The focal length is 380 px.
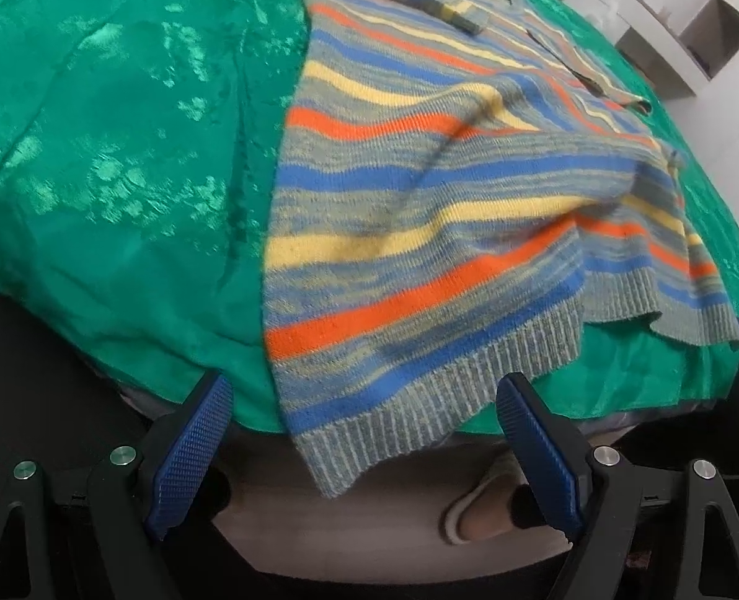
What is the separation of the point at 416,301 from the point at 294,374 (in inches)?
1.92

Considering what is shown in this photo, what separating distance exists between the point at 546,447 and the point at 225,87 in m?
0.159

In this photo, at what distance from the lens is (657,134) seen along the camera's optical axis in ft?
1.245

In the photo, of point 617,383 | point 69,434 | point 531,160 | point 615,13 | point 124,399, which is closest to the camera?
point 69,434

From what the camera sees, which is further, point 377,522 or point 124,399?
point 377,522

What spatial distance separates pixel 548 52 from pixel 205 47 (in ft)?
1.087

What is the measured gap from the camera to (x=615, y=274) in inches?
7.12

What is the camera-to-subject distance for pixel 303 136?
0.127m

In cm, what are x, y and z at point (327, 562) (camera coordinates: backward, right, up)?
(-49.5, -6.3, -41.4)

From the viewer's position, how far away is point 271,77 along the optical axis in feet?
0.440

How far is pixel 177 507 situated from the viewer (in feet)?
0.221

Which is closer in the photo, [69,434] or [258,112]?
[69,434]

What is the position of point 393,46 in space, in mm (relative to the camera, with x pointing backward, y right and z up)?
(-162, 13, 127)

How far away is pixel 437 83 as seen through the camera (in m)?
0.160

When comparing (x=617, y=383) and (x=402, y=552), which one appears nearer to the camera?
(x=617, y=383)

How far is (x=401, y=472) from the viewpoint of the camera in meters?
0.596

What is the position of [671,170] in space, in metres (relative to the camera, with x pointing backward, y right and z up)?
(-0.240, 0.264, 0.106)

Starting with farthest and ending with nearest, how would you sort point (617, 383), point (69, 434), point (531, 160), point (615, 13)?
point (615, 13) → point (617, 383) → point (531, 160) → point (69, 434)

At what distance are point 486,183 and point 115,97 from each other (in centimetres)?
15.4

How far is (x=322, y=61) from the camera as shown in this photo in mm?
137

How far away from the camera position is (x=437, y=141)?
142mm

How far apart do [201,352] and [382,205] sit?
80 mm

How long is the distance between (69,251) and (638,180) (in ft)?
0.945
